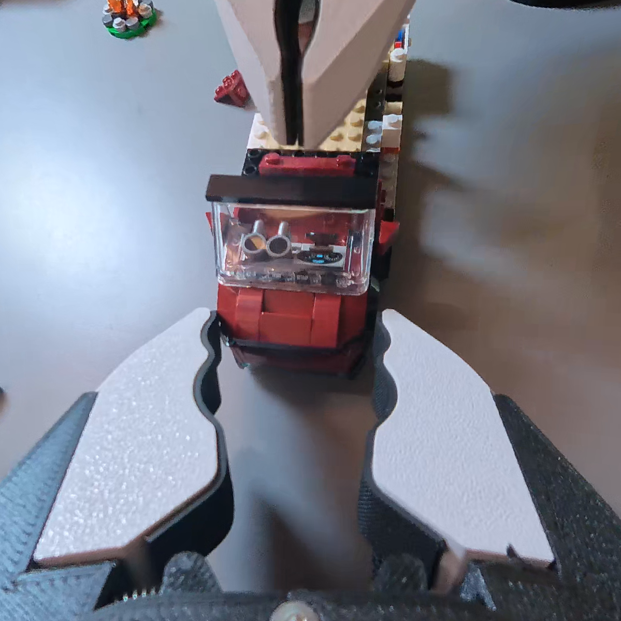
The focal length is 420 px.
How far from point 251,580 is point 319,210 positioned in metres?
0.119

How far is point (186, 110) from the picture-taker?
0.765ft

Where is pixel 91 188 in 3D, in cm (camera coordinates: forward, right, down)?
(21.6, -11.3, -6.1)

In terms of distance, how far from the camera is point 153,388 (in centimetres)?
9.1

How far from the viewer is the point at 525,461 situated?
0.248 feet

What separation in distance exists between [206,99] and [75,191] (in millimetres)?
86

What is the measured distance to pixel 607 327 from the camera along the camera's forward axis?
0.513 ft

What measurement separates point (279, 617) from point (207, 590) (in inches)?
0.46

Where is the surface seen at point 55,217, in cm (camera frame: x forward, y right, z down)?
(21.0, -12.8, -4.5)

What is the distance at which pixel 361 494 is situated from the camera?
74 mm

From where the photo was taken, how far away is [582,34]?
0.224 metres

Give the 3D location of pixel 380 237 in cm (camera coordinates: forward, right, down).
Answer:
(13.3, 2.2, -2.2)

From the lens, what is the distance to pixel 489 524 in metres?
0.064

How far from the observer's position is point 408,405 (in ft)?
0.290

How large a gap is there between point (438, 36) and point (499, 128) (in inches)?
2.80

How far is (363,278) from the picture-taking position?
12.8 cm
